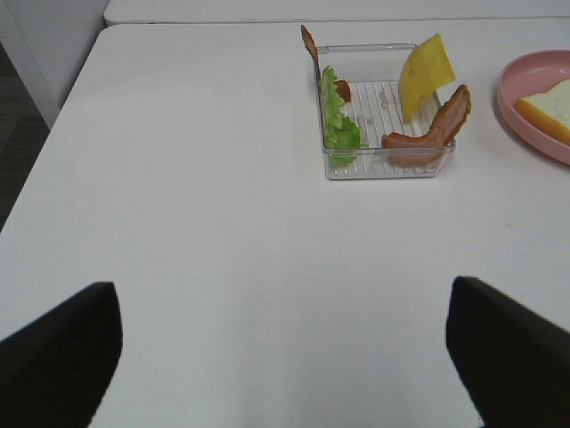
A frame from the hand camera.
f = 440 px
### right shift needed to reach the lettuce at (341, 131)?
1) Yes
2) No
1

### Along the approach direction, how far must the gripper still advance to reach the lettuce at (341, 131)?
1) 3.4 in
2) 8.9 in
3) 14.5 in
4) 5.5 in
3

